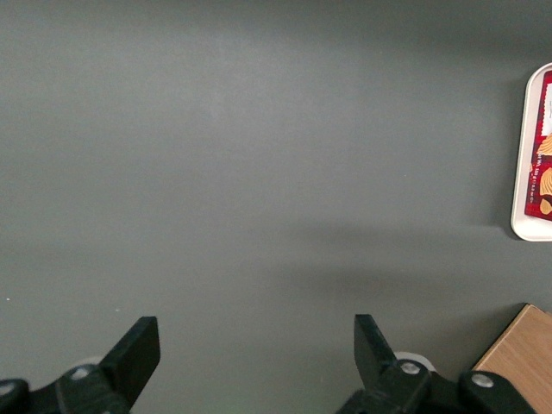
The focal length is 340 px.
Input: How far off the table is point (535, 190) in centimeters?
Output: 1.8
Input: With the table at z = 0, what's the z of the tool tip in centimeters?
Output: 38.8
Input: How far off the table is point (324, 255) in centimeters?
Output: 0.0
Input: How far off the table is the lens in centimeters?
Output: 53.6
